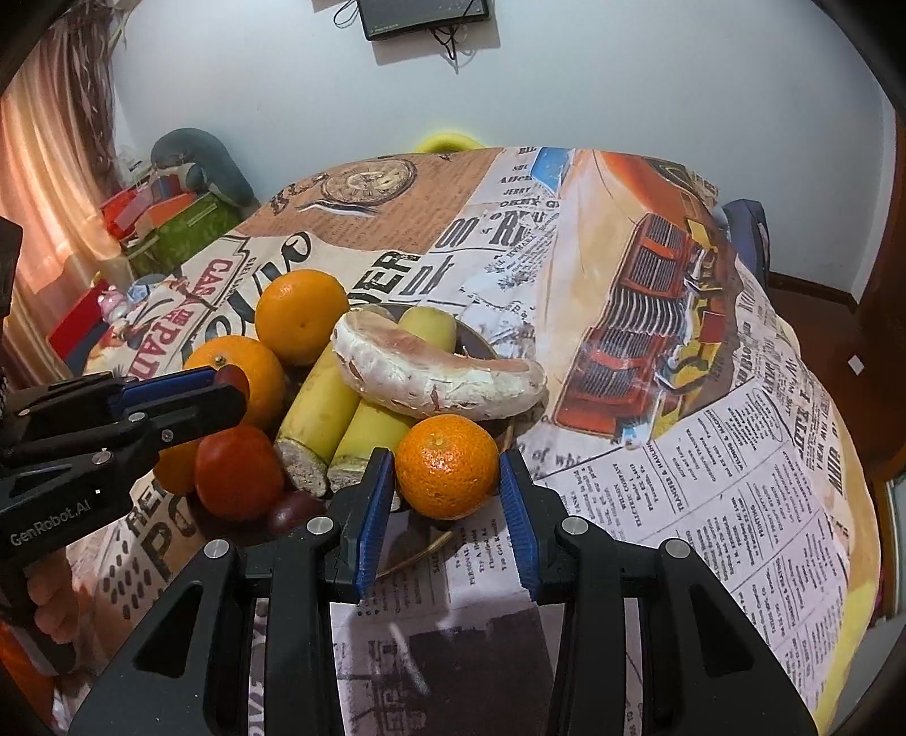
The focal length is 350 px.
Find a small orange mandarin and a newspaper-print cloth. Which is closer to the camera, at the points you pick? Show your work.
Small orange mandarin: pixel (447, 463), depth ≈ 10.7 cm
Newspaper-print cloth: pixel (707, 482), depth ≈ 12.8 cm
Comparison: 10.7 < 12.8
Answer: small orange mandarin
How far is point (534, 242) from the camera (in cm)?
28.0
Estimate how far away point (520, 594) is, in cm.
12.1
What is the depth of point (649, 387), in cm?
17.0
